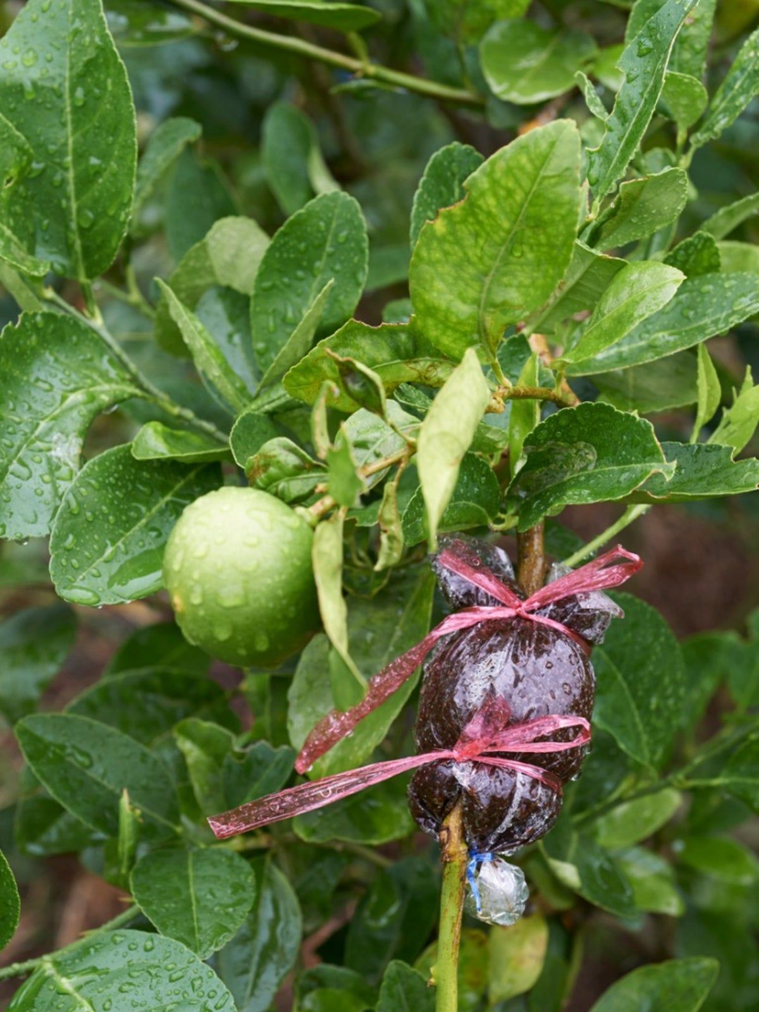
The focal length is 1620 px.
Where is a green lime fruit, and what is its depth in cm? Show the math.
Pixel: (242, 578)
Edges: (217, 491), (268, 665)
Size in pixels = √((268 − 217)² + (665 − 491)²) = 181 px
Actual size ≈ 4.9 cm
Depth = focal length × actual size / size in pixels = 1620 × 4.9 / 181 = 43.9 cm
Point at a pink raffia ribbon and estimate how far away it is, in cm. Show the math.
Pixel: (376, 773)
Edges: (209, 822), (585, 721)
Size in pixels = √((585 − 209)² + (822 − 721)²) = 389 px
Actual size ≈ 11.1 cm
Depth = focal length × actual size / size in pixels = 1620 × 11.1 / 389 = 46.2 cm
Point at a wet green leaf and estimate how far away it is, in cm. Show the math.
Pixel: (500, 243)
Edges: (435, 344), (573, 124)
Size in pixels = √((573 − 435)² + (344 − 124)²) = 260 px
Actual size ≈ 7.2 cm
Depth = focal length × actual size / size in pixels = 1620 × 7.2 / 260 = 44.9 cm
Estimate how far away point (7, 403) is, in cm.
50.9
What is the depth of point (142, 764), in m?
0.60
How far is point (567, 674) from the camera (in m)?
0.46
